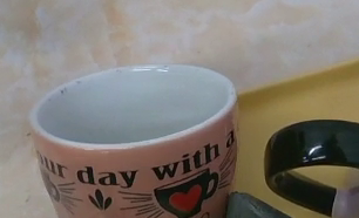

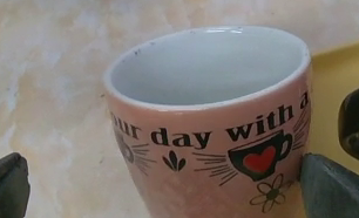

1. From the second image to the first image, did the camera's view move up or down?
Up.
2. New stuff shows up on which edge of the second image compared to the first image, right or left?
Left.
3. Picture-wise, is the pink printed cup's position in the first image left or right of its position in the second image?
Left.
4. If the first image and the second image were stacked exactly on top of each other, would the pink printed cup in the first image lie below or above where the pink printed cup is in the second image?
Below.
